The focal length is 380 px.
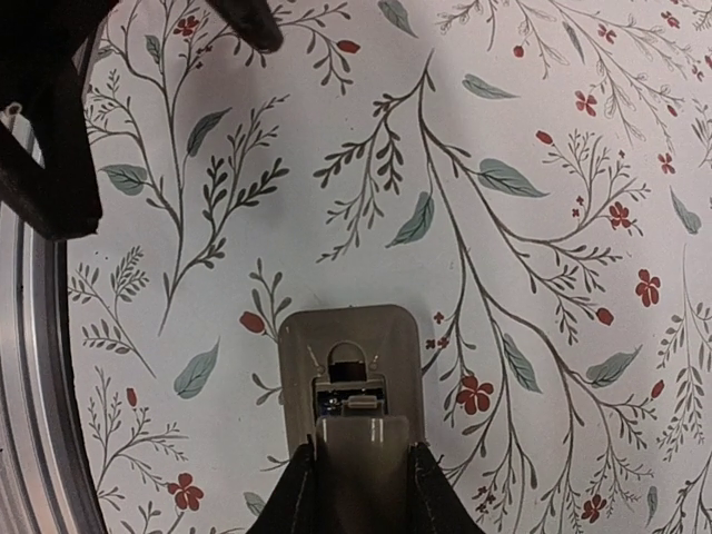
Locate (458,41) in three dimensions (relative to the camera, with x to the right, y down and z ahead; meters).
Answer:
(0.049, -0.108, 0.159)

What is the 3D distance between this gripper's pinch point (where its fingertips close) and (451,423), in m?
0.056

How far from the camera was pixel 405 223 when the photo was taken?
0.147 m

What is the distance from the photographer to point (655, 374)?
0.132m

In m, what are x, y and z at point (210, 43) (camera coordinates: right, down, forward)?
(-0.077, -0.115, 0.166)

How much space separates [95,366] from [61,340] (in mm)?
31

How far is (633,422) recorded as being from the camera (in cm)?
13.0

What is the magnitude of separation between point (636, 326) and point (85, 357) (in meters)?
0.255

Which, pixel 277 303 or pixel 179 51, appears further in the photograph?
pixel 179 51

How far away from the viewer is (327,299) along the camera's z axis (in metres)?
0.145

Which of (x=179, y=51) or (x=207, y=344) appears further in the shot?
(x=179, y=51)

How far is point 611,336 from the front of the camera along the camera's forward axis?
136 mm

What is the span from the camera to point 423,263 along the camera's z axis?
0.475ft

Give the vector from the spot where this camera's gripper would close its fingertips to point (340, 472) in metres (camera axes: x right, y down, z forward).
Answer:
(-0.005, -0.002, -0.010)

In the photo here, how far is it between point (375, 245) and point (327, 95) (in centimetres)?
7.1

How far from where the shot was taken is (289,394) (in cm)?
12.3

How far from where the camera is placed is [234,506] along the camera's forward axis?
13.4cm

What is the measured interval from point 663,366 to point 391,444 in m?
0.142

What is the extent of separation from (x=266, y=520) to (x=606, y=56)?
0.799 ft

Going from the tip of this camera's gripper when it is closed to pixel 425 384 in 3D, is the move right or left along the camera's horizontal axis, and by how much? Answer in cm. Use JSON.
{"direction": "right", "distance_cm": 2.4}

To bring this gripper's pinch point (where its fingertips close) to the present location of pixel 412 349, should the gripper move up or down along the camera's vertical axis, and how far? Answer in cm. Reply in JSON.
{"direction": "up", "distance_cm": 2.4}

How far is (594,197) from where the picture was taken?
0.145 meters

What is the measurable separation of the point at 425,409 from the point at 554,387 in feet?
0.179

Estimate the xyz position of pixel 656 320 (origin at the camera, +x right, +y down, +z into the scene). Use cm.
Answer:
(13.8, 2.6, 13.6)

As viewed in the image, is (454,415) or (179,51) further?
(179,51)
